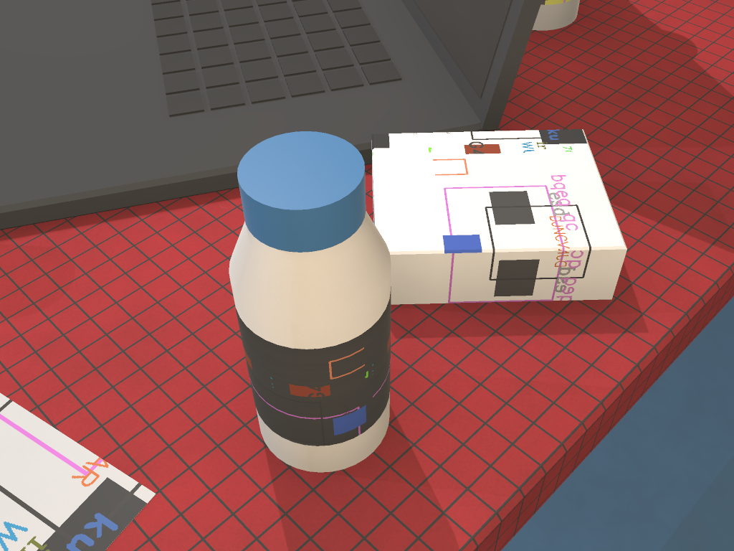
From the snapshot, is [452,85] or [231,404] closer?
[231,404]

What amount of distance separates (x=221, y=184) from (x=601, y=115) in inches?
7.19

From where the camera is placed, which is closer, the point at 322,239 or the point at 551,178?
the point at 322,239

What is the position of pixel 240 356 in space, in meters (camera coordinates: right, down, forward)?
(-0.044, 0.028, 0.272)

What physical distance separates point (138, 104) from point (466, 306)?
0.613 feet

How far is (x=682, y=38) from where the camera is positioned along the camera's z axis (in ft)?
1.39

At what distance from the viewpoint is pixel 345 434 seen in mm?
227

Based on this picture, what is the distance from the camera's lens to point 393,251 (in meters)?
0.27

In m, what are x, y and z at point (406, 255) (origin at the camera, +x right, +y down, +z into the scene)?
(0.014, -0.007, 0.269)

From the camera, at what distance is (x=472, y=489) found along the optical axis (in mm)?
235

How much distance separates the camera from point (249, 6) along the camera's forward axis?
428 mm

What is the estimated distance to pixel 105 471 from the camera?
24.1 cm

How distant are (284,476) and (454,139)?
15.2 centimetres

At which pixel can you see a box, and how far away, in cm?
(494,217), 28.1 cm

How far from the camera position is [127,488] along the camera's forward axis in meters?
0.24

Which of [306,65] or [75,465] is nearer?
[75,465]

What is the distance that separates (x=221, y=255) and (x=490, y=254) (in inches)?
4.25

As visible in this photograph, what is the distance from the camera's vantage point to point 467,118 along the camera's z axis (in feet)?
1.15
